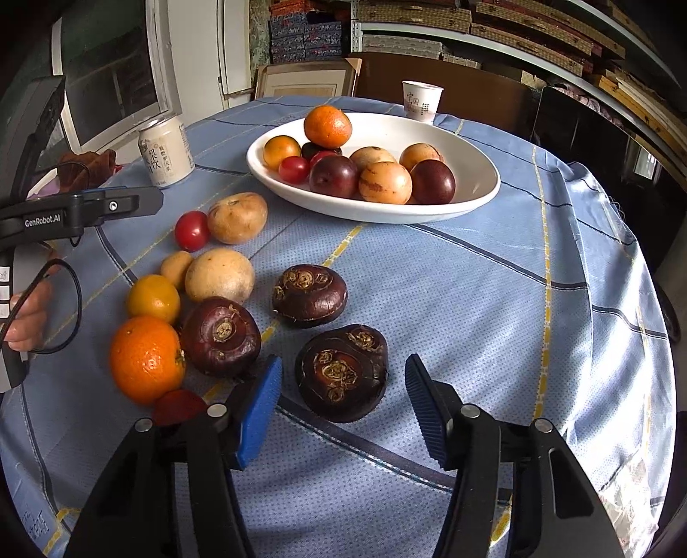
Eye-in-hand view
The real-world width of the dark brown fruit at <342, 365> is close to 4 cm.
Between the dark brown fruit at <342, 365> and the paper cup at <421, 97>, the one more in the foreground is the dark brown fruit.
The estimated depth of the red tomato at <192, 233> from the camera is 17 cm.
